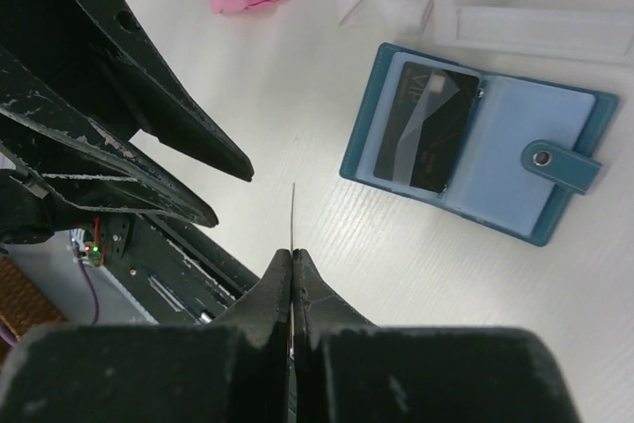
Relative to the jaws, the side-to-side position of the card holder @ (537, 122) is 0.161 m right.
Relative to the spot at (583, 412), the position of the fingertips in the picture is higher.
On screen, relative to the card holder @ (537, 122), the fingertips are lower.
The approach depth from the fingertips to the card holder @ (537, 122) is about 0.121 m.
